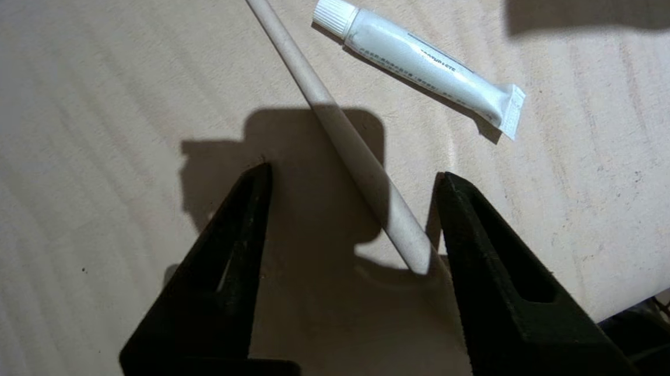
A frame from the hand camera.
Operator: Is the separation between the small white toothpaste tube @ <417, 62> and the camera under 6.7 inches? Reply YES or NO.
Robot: YES
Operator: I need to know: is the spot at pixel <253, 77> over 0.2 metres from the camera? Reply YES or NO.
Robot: NO
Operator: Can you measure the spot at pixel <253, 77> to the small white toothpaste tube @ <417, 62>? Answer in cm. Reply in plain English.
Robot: The distance of the spot at pixel <253, 77> from the small white toothpaste tube @ <417, 62> is about 4.9 centimetres.
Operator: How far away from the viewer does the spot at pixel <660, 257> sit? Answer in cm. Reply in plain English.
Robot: Seen from the camera, the spot at pixel <660, 257> lies at a depth of 13.4 centimetres.
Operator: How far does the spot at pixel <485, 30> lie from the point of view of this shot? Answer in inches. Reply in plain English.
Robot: The camera is separated from the spot at pixel <485, 30> by 4.7 inches.
